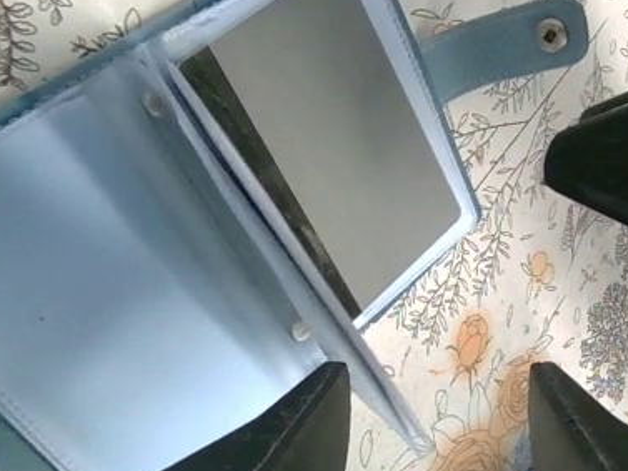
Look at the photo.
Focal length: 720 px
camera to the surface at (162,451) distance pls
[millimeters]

192 millimeters

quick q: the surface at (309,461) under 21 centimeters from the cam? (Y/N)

Y

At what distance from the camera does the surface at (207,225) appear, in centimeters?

19.2 centimeters

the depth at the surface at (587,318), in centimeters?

29.5 centimeters

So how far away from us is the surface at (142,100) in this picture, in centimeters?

17.8 centimeters

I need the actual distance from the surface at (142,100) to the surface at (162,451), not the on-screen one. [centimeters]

8.8 centimeters

